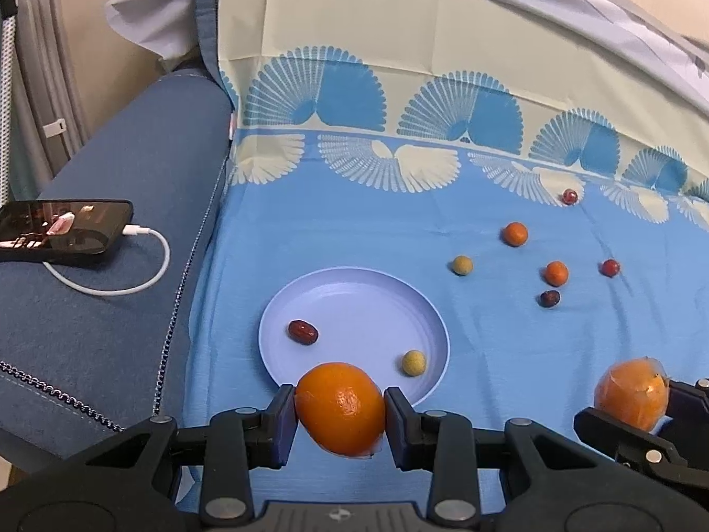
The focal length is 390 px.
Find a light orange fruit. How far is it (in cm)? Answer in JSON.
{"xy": [341, 408], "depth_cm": 12.9}
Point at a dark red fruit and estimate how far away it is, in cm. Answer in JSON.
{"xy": [609, 268], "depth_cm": 53.1}
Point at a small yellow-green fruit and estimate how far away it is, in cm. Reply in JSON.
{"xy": [413, 362], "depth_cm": 39.0}
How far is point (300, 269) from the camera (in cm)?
50.1
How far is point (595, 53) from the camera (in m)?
0.587
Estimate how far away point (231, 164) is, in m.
0.641
